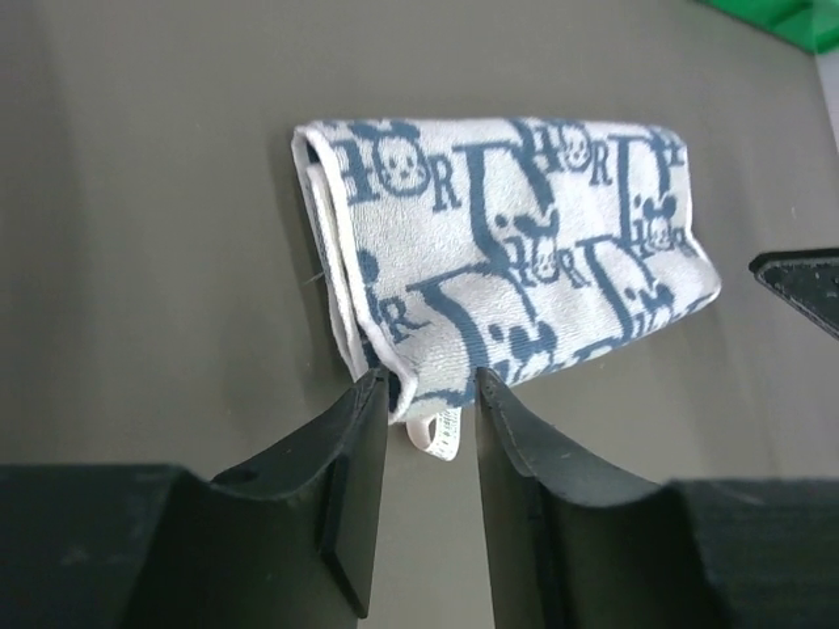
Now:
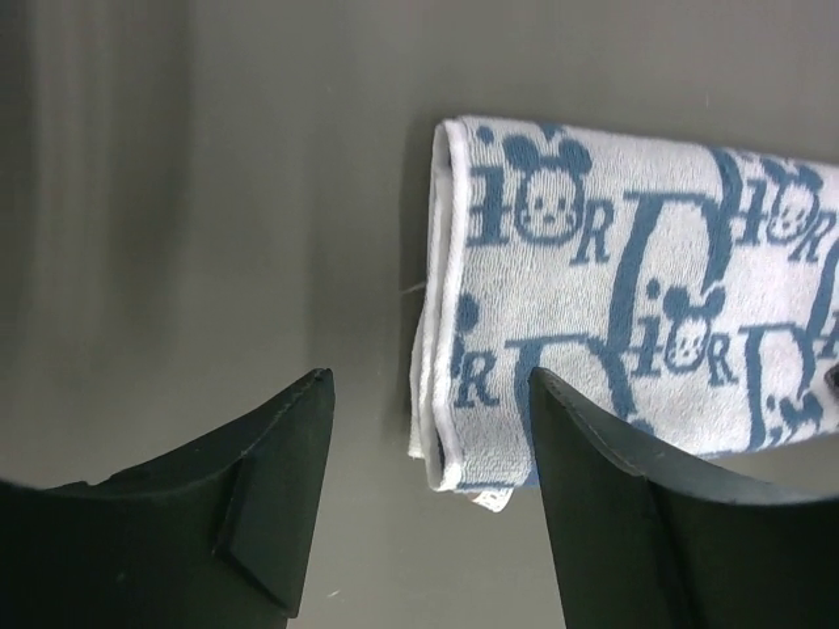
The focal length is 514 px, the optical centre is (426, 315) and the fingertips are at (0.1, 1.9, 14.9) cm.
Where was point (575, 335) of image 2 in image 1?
[460, 269]
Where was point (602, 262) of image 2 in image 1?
[457, 207]
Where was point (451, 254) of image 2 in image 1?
[338, 218]
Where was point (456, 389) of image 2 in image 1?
[388, 331]
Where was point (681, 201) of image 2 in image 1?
[494, 148]
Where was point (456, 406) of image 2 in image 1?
[395, 343]
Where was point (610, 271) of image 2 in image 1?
[465, 214]
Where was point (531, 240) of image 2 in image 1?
[397, 193]
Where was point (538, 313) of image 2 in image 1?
[422, 258]
